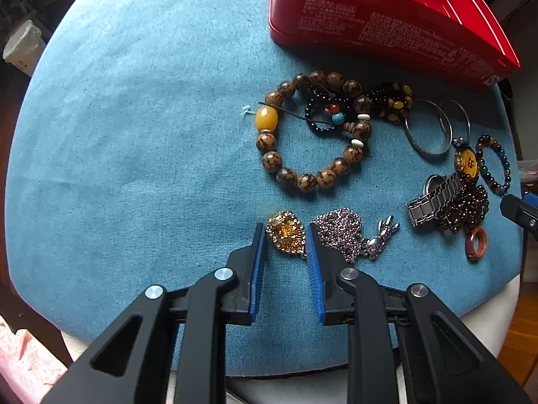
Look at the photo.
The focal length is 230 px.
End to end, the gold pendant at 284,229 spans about 1.1 inches.
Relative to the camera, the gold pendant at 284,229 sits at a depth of 4.8 inches.
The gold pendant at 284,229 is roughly 0.7 inches across.
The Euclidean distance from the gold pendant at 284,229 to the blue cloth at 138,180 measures 3.7 inches.
